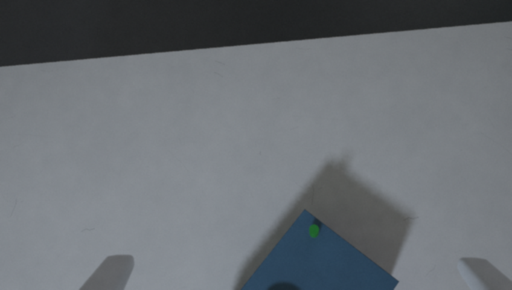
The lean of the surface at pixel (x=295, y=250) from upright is 90 degrees.
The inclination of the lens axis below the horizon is 66 degrees.
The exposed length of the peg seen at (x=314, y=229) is 1.2 cm.
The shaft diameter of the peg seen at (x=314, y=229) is 0.6 cm.
